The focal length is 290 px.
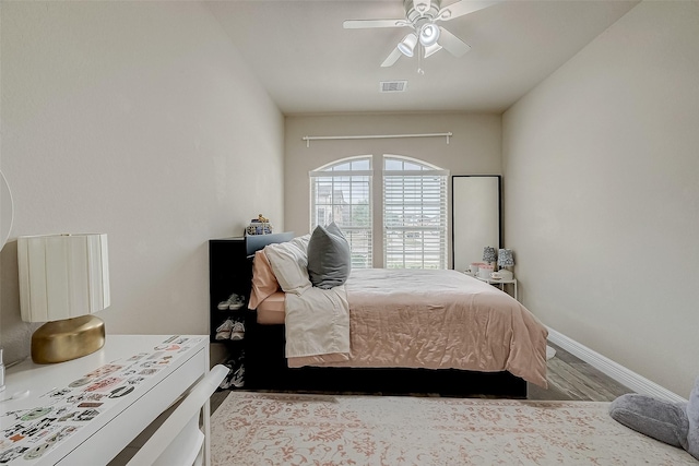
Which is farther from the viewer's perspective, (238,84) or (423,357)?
(238,84)

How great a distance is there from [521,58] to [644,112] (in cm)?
122

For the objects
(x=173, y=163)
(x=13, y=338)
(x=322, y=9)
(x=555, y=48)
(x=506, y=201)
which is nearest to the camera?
(x=13, y=338)

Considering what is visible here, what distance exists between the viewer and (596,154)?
2.50m

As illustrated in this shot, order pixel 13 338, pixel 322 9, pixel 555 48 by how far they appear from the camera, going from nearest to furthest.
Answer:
pixel 13 338 < pixel 322 9 < pixel 555 48

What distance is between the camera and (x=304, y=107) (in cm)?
399

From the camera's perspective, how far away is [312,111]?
4.15 m

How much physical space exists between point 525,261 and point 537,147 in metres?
1.36

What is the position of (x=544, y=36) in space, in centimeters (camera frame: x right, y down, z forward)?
(167, -169, 251)

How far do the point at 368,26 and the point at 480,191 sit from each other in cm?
285

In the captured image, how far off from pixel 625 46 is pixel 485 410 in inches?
113

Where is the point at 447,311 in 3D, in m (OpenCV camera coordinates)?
(0.66, 0.53, 1.96)

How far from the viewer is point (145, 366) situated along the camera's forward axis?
3.03 feet

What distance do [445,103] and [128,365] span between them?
13.5 ft

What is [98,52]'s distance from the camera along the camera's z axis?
126 centimetres

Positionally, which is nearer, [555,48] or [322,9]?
[322,9]

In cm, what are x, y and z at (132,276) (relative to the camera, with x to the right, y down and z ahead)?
(-107, 22, 144)

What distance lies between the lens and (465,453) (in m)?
1.51

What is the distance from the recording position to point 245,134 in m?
2.84

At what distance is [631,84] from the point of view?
7.11 feet

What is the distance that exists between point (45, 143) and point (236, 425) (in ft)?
5.43

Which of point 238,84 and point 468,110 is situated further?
point 468,110

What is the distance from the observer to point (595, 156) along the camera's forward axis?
251 cm
